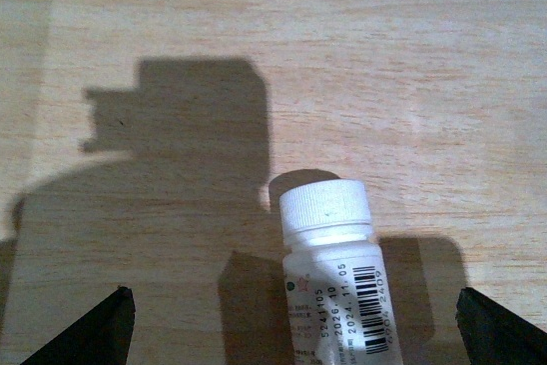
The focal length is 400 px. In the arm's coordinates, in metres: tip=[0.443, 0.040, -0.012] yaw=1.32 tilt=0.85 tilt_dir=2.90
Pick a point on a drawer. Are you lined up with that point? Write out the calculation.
Drawer: at (140, 120)
Spot straight below the gripper: (288, 307)
Error right in the picture ≈ -0.052 m
Error up in the picture ≈ 0.065 m
Picture right, in the arm's axes = (cos(yaw), sin(yaw)) = (cos(1.32), sin(1.32)) = (0.248, 0.969)
Picture up, in the arm's axes = (-sin(yaw), cos(yaw)) = (-0.969, 0.248)
Move = error right · picture right + error up · picture up = -0.052 · (0.248, 0.969) + 0.065 · (-0.969, 0.248) = (-0.076, -0.034) m
Goal = tip + move = (0.443, 0.040) + (-0.076, -0.034) = (0.367, 0.006) m
Distance to move = √((-0.076)² + (-0.034)²) = 0.083 m
Lined up (within 0.02 m)? 0.083 ≥ 0.02, so no
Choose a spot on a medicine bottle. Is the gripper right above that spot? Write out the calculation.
Medicine bottle: at (340, 310)
Spot straight below the gripper: (288, 307)
Error right in the picture ≈ 0.014 m
Error up in the picture ≈ -0.002 m
Picture right, in the arm's axes = (cos(yaw), sin(yaw)) = (cos(1.32), sin(1.32)) = (0.248, 0.969)
Picture up, in the arm's axes = (-sin(yaw), cos(yaw)) = (-0.969, 0.248)
Move = error right · picture right + error up · picture up = 0.014 · (0.248, 0.969) + (-0.002) · (-0.969, 0.248) = (0.005, 0.013) m
Goal = tip + move = (0.443, 0.040) + (0.005, 0.013) = (0.448, 0.053) m
Distance to move = √(0.005² + 0.013²) = 0.014 m
Lined up (within 0.02 m)? 0.014 < 0.02, so yes
